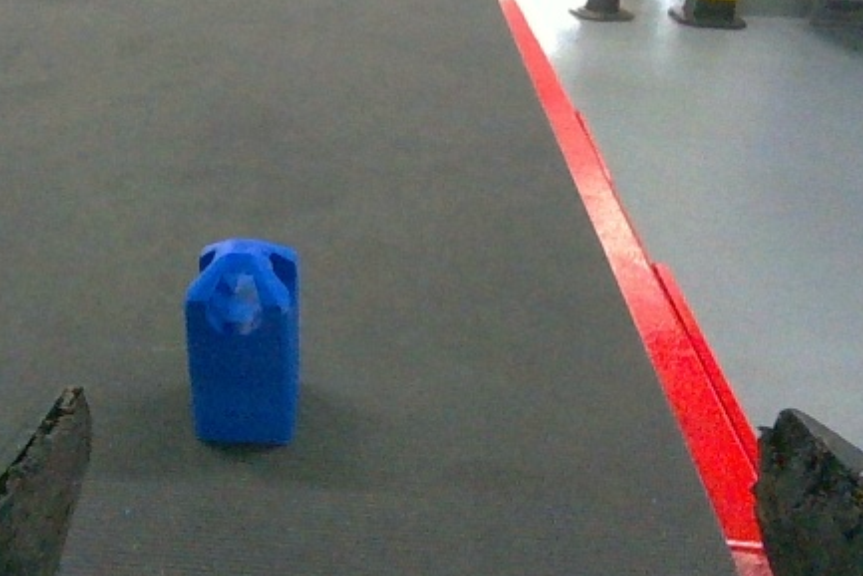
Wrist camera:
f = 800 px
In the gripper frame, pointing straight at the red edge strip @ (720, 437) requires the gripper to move down.
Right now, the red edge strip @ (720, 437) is 0.338 metres from the gripper tips.
